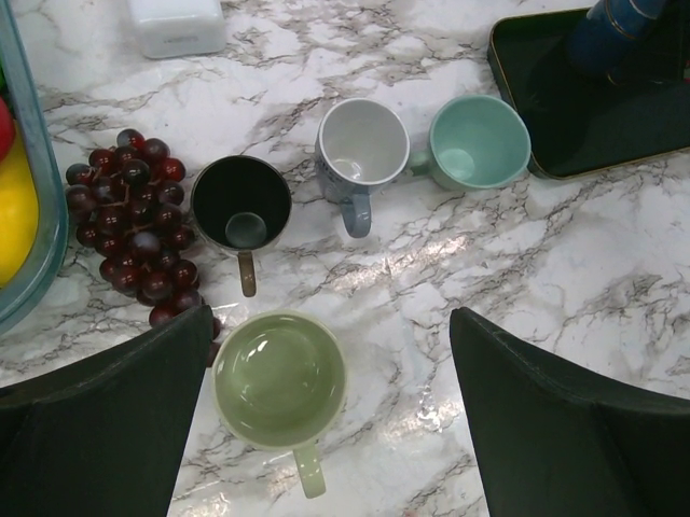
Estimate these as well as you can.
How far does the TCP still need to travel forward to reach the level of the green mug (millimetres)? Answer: 67 mm.
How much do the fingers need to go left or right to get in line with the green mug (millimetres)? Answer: Left: 48 mm.
